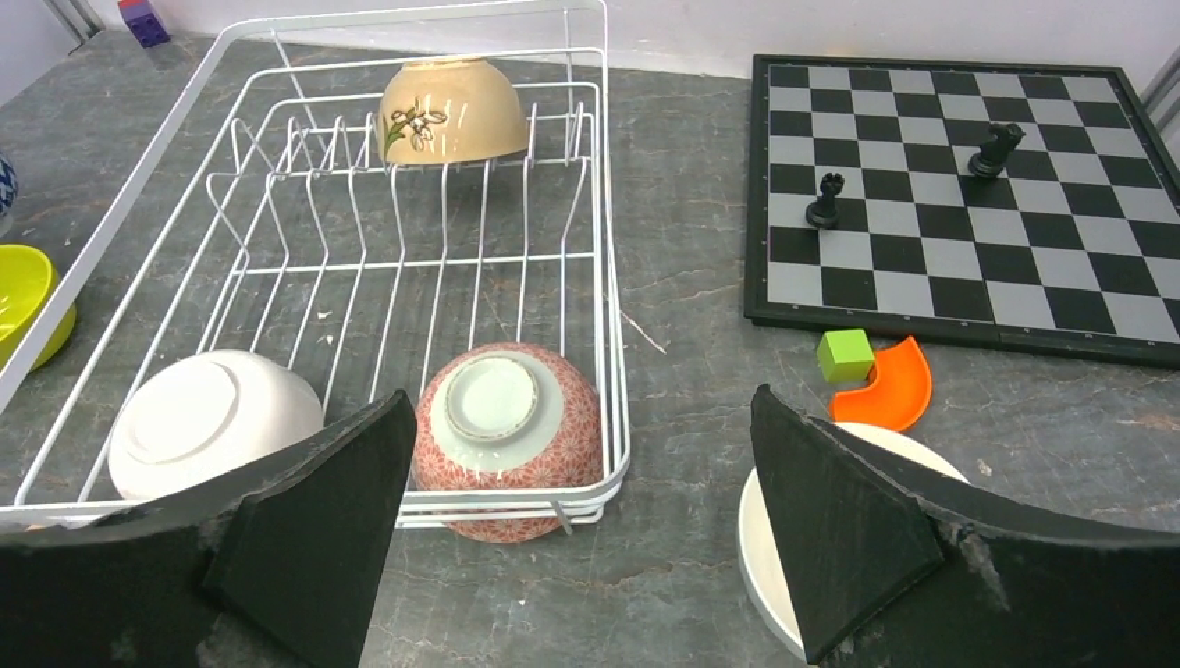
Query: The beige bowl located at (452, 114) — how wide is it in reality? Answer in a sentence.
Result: The beige bowl located at (452, 114) is approximately 9.9 centimetres in width.
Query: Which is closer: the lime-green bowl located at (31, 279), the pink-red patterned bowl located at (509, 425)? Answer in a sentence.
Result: Between the lime-green bowl located at (31, 279) and the pink-red patterned bowl located at (509, 425), the one closer to the camera is the pink-red patterned bowl.
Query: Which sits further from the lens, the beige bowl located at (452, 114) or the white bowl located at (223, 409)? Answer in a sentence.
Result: Of the white bowl located at (223, 409) and the beige bowl located at (452, 114), the more remote from the camera is the beige bowl.
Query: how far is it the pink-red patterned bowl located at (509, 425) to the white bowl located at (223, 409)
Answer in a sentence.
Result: The distance of the pink-red patterned bowl located at (509, 425) from the white bowl located at (223, 409) is about 15.4 centimetres.
